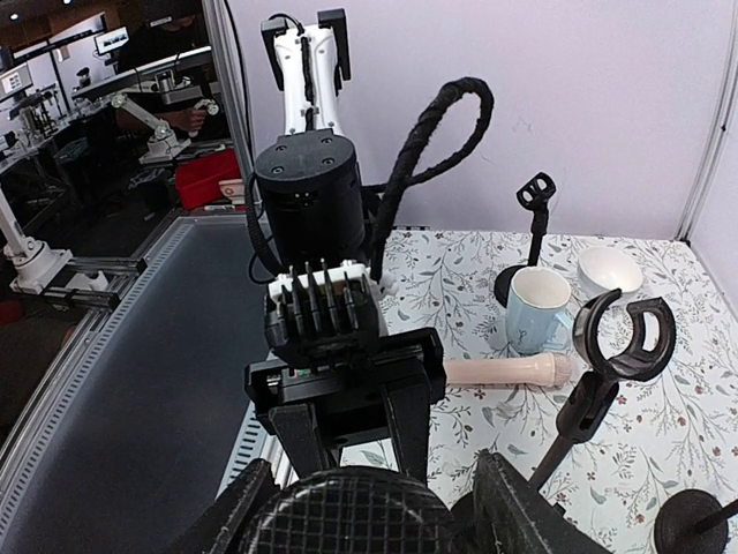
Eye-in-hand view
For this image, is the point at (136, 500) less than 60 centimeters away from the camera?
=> Yes.
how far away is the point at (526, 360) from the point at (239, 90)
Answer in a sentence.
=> I get 70.8 centimeters.
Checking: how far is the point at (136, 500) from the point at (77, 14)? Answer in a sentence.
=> They're about 457.0 centimeters apart.
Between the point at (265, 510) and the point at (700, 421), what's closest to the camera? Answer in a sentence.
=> The point at (265, 510) is nearer.
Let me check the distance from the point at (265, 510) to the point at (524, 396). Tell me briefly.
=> ~48.5 centimeters
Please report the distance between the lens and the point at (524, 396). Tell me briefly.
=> Depth: 48.5 centimeters.
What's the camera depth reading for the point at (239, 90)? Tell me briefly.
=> 70.3 centimeters from the camera.
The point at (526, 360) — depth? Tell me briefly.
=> 48.6 centimeters.
